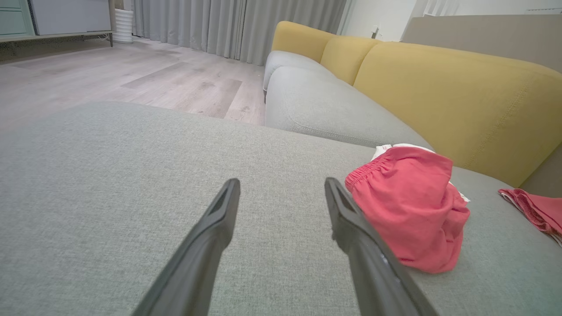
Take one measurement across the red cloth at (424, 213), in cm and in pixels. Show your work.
Actual span ~ 13.5 cm
Edges: (384, 153), (456, 261)
Span in pixels = sqrt((456 - 384)**2 + (261 - 153)**2) = 130 px
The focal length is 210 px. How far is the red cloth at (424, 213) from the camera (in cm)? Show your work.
Depth = focal length * actual span / span in pixels = 210 * 13.5 / 130 = 21.8 cm
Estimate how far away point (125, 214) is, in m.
0.191
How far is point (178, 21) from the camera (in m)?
3.112
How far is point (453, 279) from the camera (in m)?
0.214
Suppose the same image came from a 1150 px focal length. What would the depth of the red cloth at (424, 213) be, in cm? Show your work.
Depth = focal length * actual span / span in pixels = 1150 * 13.5 / 130 = 119.4 cm
